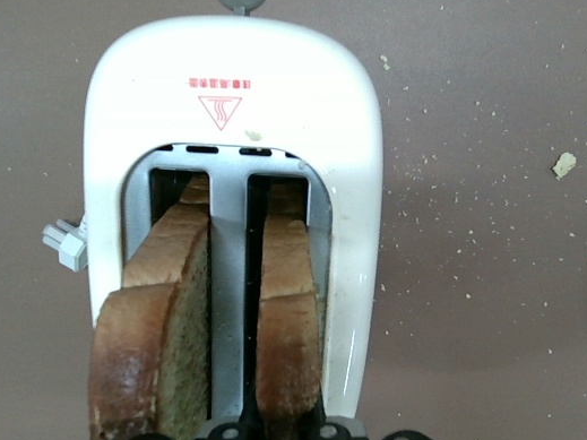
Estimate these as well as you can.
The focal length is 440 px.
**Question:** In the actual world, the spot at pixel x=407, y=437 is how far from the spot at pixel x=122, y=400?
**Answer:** 0.080 m

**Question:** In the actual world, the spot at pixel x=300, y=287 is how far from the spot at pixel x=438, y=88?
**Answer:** 0.239 m

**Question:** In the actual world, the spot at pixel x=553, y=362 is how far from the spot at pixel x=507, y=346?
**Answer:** 0.044 m

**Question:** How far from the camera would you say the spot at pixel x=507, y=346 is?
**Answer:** 0.358 m

